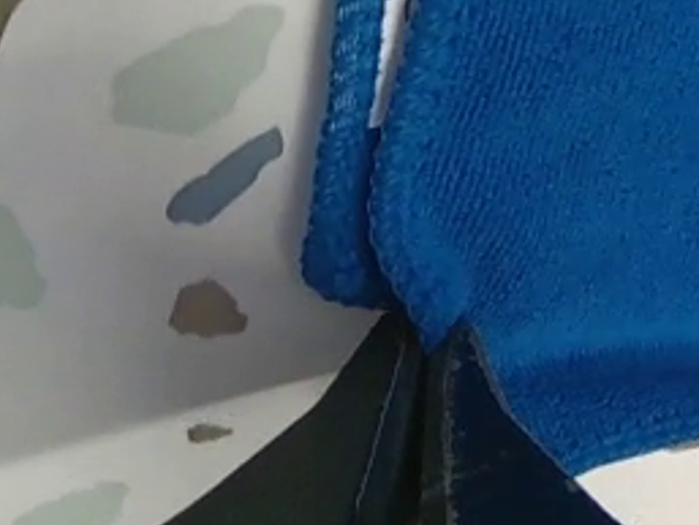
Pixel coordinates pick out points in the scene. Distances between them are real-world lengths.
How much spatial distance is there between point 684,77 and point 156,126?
0.070 meters

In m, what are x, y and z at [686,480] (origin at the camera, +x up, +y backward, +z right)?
(-0.042, -0.203, 0.065)

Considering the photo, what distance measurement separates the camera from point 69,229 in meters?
0.126

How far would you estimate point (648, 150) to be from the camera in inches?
5.69

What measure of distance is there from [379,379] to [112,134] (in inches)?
1.56

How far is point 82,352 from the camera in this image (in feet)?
0.450

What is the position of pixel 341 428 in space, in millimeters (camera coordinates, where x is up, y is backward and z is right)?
(-15, -102, 0)

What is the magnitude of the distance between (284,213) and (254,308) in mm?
15

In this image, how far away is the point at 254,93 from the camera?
0.122 meters

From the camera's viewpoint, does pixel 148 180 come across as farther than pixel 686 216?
No

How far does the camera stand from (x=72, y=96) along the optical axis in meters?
0.116

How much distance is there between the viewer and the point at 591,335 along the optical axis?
16.3cm

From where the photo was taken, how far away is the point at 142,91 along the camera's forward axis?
11.8cm

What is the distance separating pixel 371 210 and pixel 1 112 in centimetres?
4.5

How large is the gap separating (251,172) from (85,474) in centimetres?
5.0

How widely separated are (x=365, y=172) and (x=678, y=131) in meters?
0.046

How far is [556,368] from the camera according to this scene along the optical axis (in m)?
0.164

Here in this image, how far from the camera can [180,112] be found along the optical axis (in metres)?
0.121

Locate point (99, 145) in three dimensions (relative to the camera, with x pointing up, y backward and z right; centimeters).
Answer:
(1.3, -12.1, -2.7)
